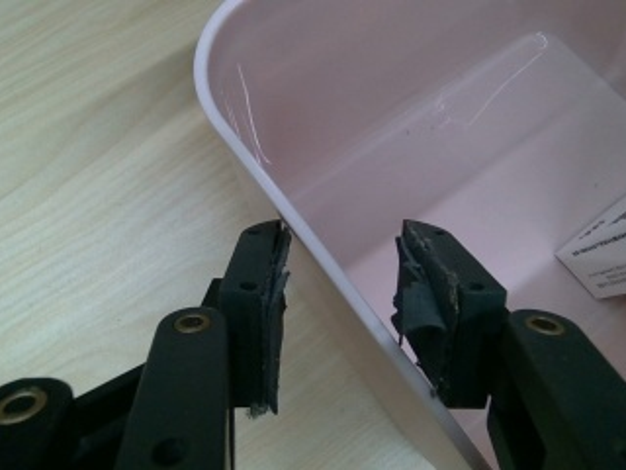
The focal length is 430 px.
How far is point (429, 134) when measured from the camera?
0.749 ft

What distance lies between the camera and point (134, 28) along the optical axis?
0.244 meters

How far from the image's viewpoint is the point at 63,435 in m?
0.056

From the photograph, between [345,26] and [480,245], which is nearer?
[345,26]

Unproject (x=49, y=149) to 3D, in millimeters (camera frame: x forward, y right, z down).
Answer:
(223, -141, -46)

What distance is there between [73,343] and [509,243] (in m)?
0.218

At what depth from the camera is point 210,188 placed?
0.219 metres

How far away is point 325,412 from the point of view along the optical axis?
193mm

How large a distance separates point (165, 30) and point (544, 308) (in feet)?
0.833

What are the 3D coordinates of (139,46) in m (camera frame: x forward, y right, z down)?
(0.241, -0.100, -0.109)

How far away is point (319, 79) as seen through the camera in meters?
0.175

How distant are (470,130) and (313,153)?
8.6 cm

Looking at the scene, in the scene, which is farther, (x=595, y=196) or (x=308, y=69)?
(x=595, y=196)

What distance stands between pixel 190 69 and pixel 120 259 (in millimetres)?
113

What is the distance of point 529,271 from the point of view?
21.1 cm

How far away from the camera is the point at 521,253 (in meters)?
0.213

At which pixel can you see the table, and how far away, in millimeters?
(38, 177), 219 millimeters
